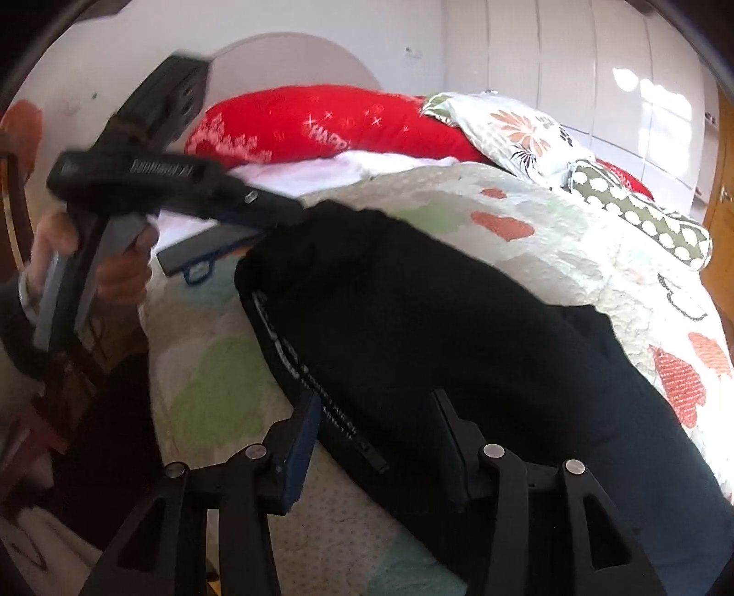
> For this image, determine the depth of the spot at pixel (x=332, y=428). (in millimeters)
137 millimeters
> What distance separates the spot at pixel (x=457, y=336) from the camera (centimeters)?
14.7 centimeters
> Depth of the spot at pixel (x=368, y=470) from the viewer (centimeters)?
12.1 centimeters
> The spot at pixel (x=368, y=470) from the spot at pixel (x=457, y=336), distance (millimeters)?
83 millimeters
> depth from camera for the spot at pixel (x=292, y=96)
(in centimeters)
58.5 centimeters
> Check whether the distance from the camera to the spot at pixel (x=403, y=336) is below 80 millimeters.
No
